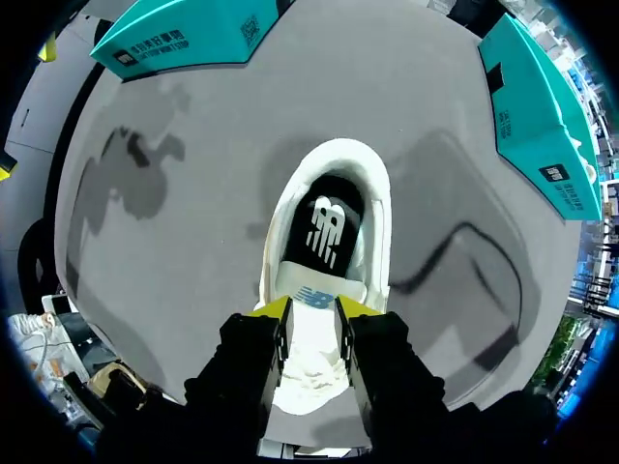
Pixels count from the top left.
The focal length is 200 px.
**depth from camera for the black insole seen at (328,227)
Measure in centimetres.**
17.3 cm

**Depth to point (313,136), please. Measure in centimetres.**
21.4 cm

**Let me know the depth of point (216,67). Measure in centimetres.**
21.7 cm

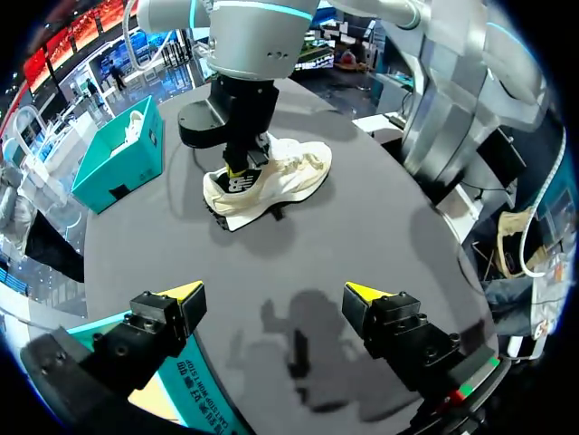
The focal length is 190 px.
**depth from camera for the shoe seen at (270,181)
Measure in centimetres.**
33.1 cm

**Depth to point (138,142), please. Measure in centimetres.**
35.1 cm

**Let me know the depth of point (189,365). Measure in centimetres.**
19.8 cm

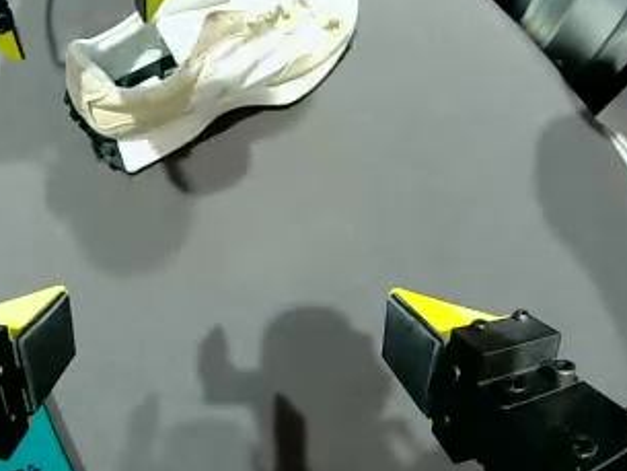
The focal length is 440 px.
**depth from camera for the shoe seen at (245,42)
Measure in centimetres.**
31.0 cm

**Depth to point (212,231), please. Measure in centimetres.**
34.6 cm

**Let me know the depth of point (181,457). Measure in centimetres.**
29.2 cm

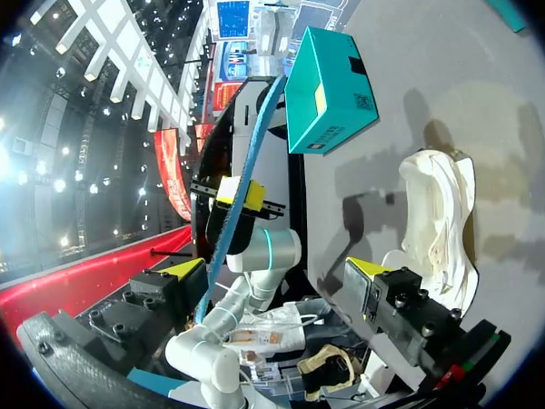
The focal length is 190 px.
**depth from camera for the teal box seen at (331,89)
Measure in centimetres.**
35.1 cm

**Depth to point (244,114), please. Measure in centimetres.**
260.7 cm

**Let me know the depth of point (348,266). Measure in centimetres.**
10.2 cm

